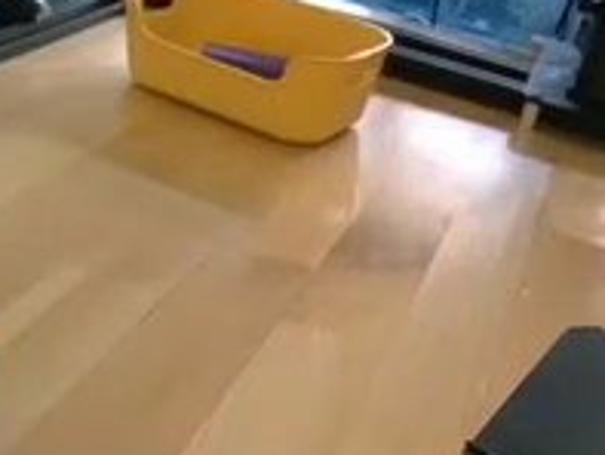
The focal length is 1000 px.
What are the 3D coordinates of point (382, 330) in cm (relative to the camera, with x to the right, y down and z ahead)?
(3.7, 4.6, 44.5)

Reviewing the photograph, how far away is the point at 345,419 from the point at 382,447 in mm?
20

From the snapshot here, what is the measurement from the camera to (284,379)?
402 mm

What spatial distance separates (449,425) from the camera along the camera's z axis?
39.0 centimetres

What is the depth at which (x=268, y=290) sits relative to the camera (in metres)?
0.460

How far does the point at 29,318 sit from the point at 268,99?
23.0 centimetres

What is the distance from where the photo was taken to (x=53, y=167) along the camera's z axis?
532 mm

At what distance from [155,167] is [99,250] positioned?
9.6cm

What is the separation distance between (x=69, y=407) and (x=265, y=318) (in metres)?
0.097

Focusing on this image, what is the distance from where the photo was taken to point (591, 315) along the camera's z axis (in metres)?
0.486

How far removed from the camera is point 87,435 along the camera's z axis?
0.359 metres

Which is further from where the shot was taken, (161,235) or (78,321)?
(161,235)

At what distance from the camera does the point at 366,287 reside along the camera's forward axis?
476mm

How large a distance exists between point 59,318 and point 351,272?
0.446 feet

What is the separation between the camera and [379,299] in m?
0.469

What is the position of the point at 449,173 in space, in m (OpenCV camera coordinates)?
(0.093, -0.034, 0.616)

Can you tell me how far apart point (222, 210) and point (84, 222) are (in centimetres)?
6.9

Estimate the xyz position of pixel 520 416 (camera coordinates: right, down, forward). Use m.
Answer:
(0.018, 0.015, 0.079)

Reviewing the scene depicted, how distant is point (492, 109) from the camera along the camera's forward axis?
74.1cm
